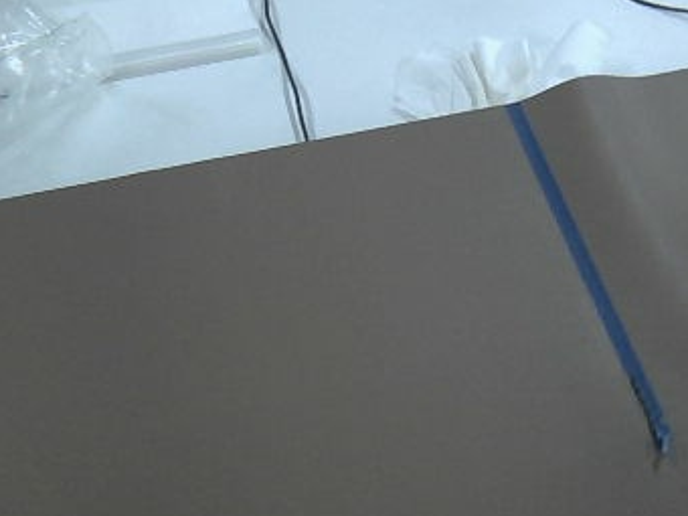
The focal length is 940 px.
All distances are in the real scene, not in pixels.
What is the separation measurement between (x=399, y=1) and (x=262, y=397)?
1.549 feet

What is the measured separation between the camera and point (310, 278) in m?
0.53

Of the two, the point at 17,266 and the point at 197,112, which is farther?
the point at 197,112

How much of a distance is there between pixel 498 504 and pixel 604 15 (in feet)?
1.78

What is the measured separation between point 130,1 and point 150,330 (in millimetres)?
404

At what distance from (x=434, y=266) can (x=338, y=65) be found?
302 mm

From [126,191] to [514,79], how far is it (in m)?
0.37

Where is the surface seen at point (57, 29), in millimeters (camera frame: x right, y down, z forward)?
(-222, -178, 783)

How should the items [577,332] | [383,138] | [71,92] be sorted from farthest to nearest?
[71,92], [383,138], [577,332]

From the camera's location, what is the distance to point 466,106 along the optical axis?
768 mm

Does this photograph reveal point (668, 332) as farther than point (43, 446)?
Yes

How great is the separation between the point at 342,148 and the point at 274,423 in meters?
0.19

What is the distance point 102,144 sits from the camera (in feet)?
2.35

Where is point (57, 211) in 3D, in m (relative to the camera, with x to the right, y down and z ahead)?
(-0.158, -0.025, 0.550)

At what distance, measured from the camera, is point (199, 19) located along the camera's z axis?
80.6cm

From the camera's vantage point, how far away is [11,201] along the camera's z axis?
552 millimetres

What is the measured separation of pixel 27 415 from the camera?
47.2cm

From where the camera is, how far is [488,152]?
592mm

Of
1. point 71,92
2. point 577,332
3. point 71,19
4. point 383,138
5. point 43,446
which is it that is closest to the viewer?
point 43,446

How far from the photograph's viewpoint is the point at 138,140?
0.72 meters

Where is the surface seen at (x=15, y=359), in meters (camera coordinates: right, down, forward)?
(-0.164, 0.051, 0.491)

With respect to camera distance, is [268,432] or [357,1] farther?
[357,1]

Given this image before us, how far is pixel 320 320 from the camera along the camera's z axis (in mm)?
512
